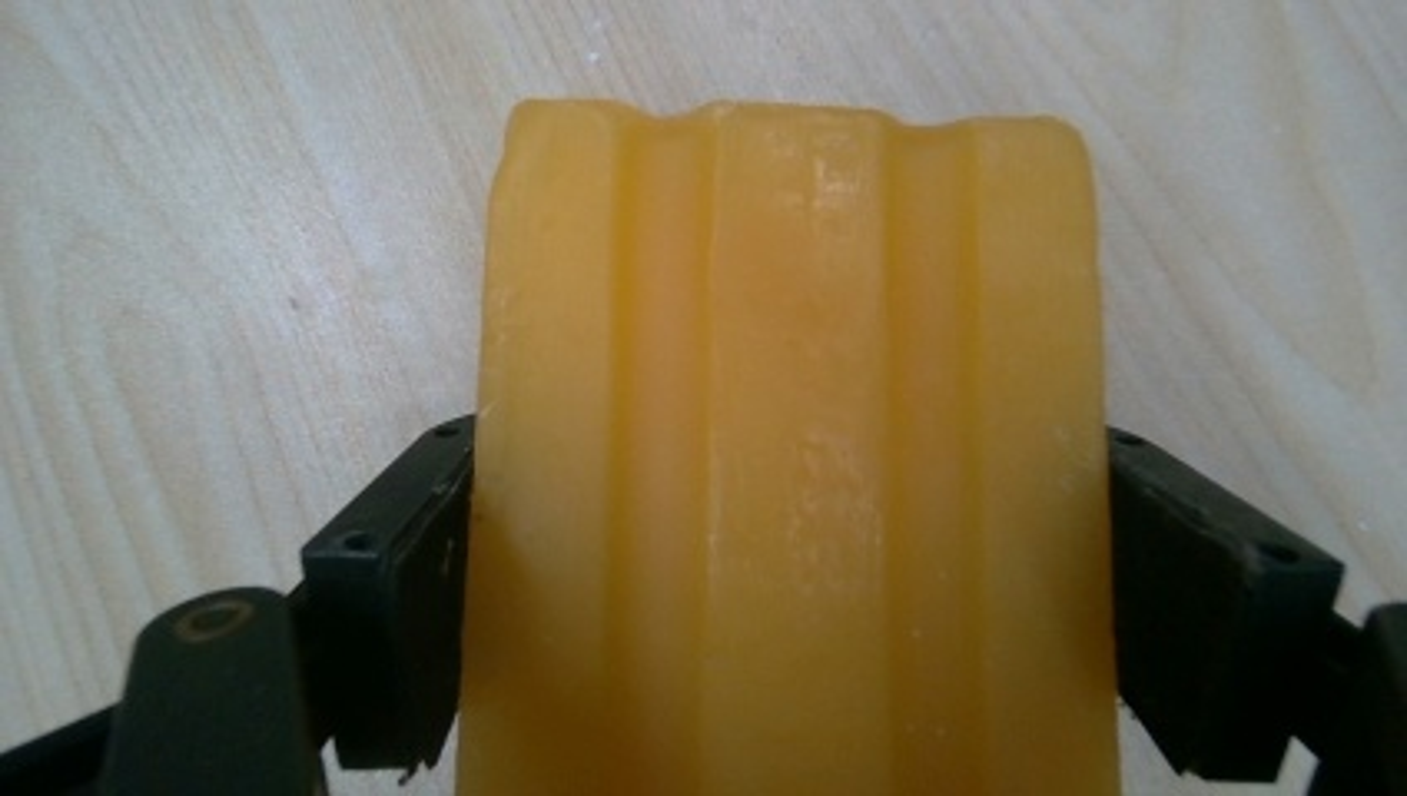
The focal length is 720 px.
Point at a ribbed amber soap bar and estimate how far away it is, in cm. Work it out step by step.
Position in the image: (788, 552)
Edges: (479, 449), (1103, 449)
Apparent size = 1103 - 479 = 624 px
Actual size ≈ 6.7 cm
Distance = focal length · actual size / apparent size = 720 · 6.7 / 624 = 7.7 cm
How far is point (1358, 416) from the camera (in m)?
0.11
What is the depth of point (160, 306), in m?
0.11
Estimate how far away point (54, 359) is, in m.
0.11
